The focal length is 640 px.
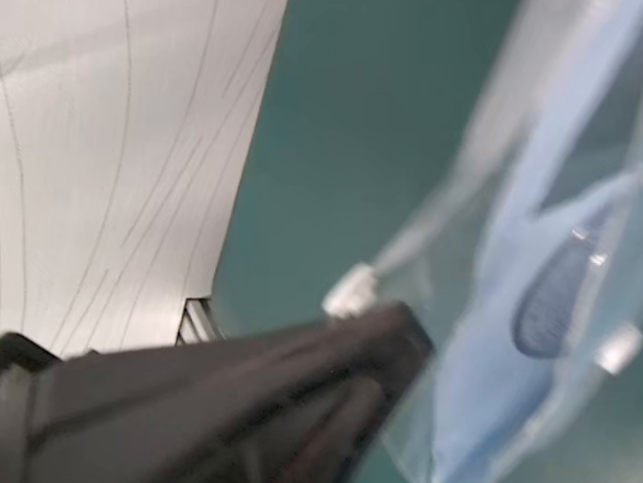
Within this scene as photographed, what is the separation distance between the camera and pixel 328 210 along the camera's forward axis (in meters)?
0.499

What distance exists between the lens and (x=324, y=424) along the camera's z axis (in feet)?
0.468

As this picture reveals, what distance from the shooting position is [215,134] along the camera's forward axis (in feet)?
2.088

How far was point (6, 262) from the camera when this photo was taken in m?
0.625

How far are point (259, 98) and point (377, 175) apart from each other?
224 mm

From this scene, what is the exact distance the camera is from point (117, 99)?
58.8 centimetres

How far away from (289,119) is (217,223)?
0.166 meters

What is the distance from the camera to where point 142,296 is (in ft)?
2.299

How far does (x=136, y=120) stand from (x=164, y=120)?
0.023m

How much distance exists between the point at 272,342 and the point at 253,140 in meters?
0.501

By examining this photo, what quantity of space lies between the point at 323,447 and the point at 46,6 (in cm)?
48.1

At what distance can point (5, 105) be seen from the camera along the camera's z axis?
55.9 centimetres

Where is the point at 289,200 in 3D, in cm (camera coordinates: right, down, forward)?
(-2.0, -3.1, 55.2)

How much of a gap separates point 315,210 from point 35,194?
0.245 metres

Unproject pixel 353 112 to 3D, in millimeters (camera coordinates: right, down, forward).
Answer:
(28, -88, 481)

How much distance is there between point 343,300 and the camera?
0.132 meters

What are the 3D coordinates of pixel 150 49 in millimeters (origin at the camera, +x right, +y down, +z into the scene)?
(-131, -146, 577)

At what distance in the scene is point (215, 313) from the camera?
665 mm
